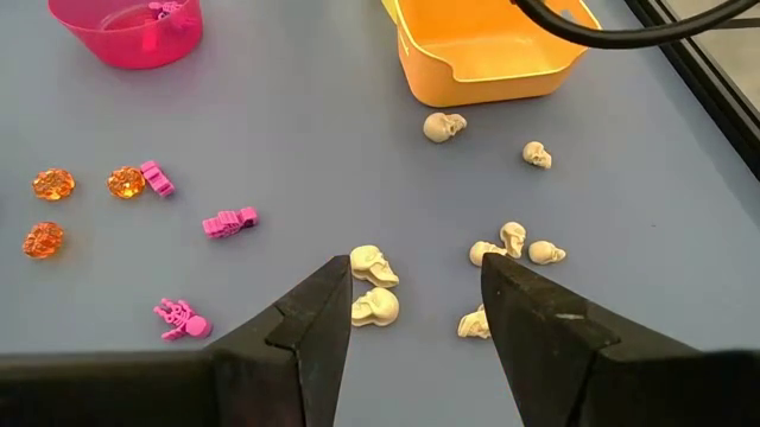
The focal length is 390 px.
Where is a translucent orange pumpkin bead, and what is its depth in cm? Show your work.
Pixel: (125, 183)
Edges: (110, 189), (141, 175)
Span in the image = sqrt((141 - 110)^2 + (189 - 175)^2) = 34 px
True span: about 2.3 cm
Distance from the camera = focal length * true span / span in the image = 390 * 2.3 / 34 = 26.4 cm
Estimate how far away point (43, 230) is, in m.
0.25
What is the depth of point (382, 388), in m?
0.22
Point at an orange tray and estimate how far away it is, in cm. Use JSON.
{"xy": [481, 57], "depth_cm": 36.1}
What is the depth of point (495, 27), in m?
0.37
